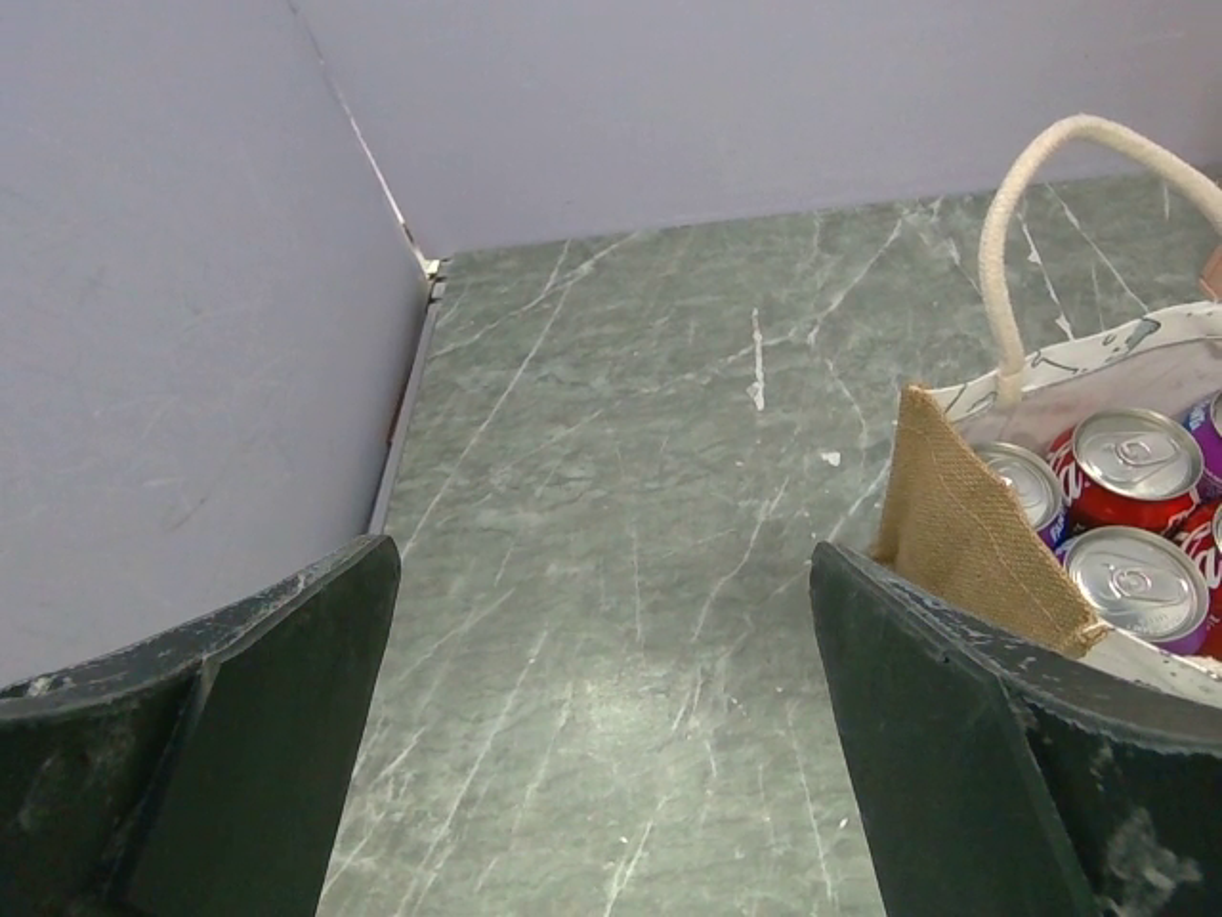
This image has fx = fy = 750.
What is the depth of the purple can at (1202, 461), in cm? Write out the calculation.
Physical size ~ 5.0 cm
Endpoints: (1202, 402), (1202, 501)
Apparent size = 501 - 402 = 99 px
Distance = focal length * physical size / apparent size = 750 * 5.0 / 99 = 37.9 cm
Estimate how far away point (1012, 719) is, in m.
0.08
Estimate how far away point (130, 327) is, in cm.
37.2
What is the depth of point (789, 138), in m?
0.61
